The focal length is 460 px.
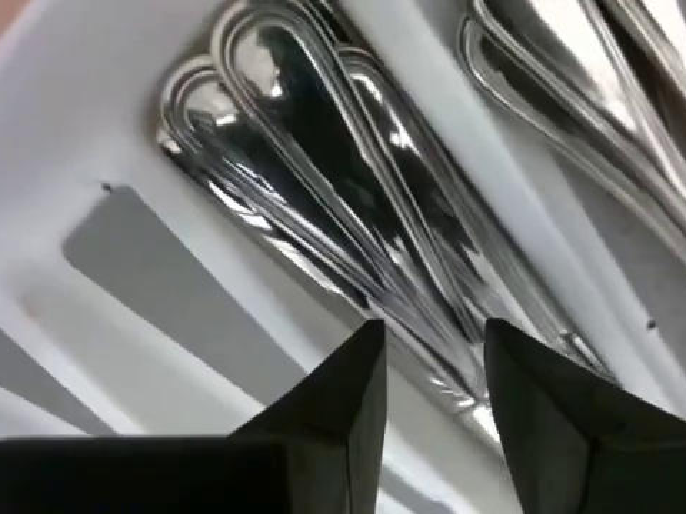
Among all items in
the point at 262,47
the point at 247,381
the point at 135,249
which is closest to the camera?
the point at 262,47

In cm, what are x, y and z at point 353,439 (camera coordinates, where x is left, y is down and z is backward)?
(-0.2, 2.4, -6.1)

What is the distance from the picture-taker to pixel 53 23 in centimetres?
9.7

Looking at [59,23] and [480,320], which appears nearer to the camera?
[59,23]

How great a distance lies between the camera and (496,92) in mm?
97

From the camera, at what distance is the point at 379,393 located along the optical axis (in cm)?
8.5

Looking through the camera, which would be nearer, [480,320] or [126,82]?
[126,82]

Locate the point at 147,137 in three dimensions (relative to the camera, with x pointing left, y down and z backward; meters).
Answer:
(0.043, -0.027, -0.108)

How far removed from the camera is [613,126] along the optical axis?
3.81 inches

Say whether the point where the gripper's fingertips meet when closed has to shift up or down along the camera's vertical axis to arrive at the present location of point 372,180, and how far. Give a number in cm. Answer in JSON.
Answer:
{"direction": "up", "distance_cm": 3.7}

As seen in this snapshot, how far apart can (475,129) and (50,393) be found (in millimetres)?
147

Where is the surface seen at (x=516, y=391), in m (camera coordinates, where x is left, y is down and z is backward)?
(-0.031, 0.024, -0.079)

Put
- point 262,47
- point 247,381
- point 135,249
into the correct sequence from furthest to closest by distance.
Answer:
point 247,381
point 135,249
point 262,47

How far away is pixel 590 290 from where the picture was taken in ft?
0.400

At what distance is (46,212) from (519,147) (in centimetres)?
11.5

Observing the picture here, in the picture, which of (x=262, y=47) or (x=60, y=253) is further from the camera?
(x=60, y=253)

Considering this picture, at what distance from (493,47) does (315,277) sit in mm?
70

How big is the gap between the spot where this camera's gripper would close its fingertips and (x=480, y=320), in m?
0.028

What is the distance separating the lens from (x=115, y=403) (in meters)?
0.152

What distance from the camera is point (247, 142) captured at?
0.107 meters

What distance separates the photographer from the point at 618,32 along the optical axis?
88 millimetres

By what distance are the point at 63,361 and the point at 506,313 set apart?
131mm

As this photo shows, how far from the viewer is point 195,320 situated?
13.5 cm

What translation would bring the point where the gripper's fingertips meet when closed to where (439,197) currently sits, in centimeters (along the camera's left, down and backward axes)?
(-0.3, -3.3, -0.3)

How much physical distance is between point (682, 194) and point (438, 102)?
6.5 centimetres

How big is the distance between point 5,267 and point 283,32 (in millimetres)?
95

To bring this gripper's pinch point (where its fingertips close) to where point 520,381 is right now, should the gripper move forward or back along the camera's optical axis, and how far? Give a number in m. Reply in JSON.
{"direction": "back", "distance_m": 0.031}
